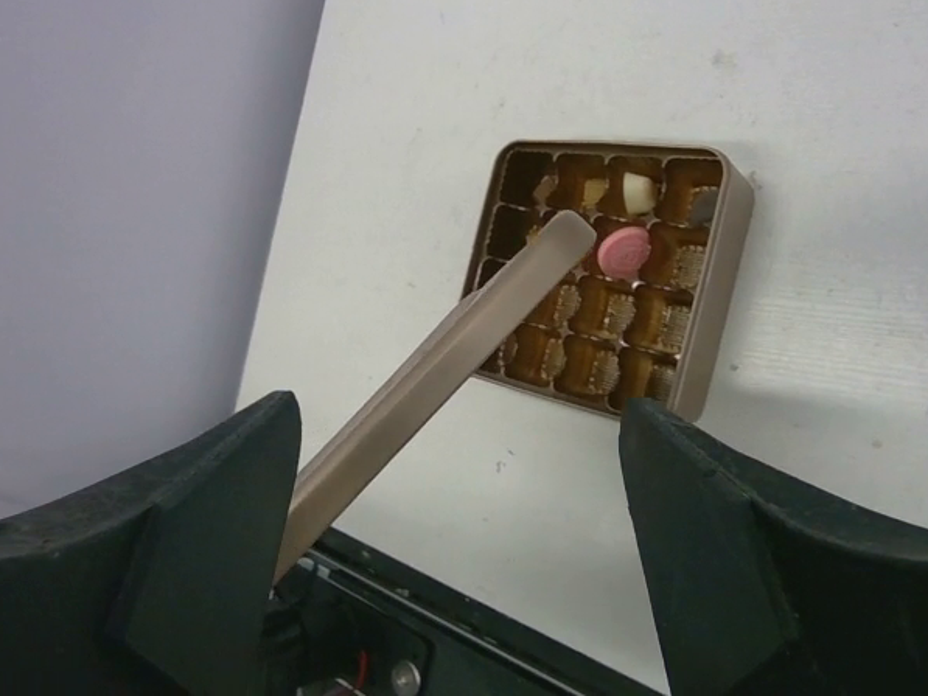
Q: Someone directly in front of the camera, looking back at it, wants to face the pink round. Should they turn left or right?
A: Left
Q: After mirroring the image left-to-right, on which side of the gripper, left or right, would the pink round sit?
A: Left
